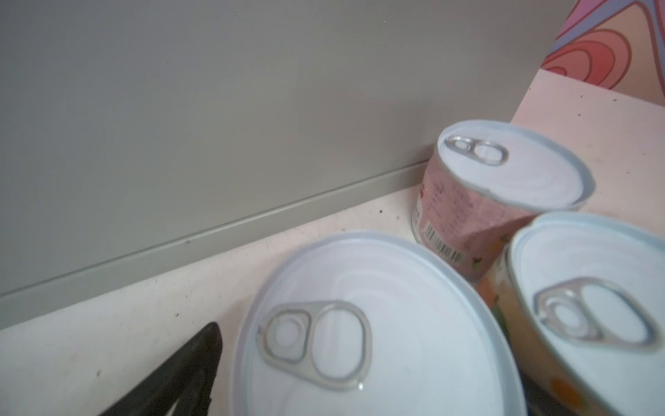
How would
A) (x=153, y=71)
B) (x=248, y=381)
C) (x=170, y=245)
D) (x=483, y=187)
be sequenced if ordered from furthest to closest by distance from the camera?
(x=170, y=245) > (x=483, y=187) > (x=153, y=71) > (x=248, y=381)

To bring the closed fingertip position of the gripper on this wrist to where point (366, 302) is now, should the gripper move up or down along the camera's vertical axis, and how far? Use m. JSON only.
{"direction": "up", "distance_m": 0.022}

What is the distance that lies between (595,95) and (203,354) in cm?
54.0

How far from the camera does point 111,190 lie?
10.4 centimetres

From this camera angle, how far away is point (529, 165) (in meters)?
0.124

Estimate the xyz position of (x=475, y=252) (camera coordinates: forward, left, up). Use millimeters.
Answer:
(129, -78, -25)

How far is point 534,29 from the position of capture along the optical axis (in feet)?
0.499

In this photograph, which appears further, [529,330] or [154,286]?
[154,286]

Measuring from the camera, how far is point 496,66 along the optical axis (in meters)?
0.158

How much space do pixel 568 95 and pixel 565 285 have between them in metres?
0.412

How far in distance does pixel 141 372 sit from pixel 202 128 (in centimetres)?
11.2

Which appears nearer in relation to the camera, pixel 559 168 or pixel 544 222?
pixel 544 222

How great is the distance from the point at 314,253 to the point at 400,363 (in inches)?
1.63

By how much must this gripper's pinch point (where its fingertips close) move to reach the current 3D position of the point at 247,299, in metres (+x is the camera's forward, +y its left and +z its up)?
(0.041, 0.050, -0.001)

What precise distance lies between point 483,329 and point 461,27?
0.141 meters

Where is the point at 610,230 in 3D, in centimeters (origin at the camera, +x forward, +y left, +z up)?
(9.2, -11.0, -1.0)

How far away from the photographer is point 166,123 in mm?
97

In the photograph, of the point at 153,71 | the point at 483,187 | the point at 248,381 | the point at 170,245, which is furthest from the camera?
the point at 170,245

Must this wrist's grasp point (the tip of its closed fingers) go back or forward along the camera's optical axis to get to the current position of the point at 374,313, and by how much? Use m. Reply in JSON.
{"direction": "back", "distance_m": 0.022}

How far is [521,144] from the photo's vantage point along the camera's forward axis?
0.448ft

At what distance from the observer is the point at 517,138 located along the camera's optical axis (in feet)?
0.462

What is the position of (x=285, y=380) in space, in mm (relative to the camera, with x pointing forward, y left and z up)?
(60, 13, -43)

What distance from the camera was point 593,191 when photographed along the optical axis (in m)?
0.109

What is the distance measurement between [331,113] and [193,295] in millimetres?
126

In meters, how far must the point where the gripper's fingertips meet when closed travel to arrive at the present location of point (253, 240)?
0.091

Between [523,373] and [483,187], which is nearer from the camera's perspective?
[523,373]

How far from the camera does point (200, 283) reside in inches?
5.55
